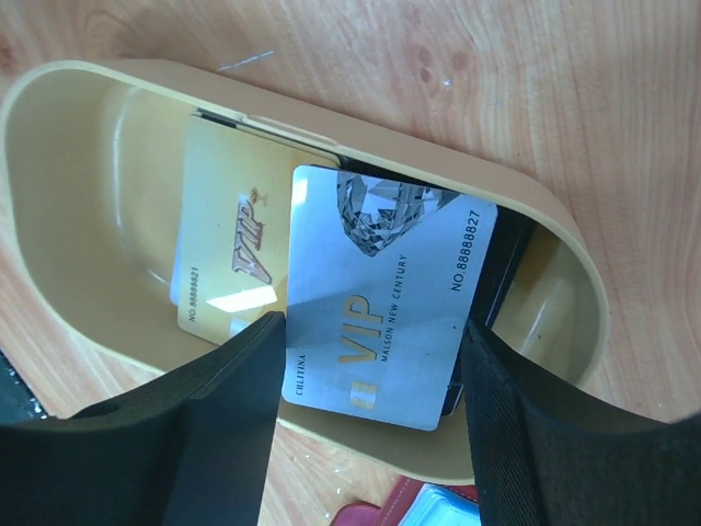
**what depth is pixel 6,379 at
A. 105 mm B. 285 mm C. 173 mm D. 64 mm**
B.

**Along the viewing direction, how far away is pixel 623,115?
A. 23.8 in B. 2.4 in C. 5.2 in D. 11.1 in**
C.

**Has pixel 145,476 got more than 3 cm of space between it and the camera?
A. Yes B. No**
A.

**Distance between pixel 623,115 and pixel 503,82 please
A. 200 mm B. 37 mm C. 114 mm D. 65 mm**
B.

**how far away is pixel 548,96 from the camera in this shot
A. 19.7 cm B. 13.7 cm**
B.

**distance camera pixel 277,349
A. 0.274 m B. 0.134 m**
B.

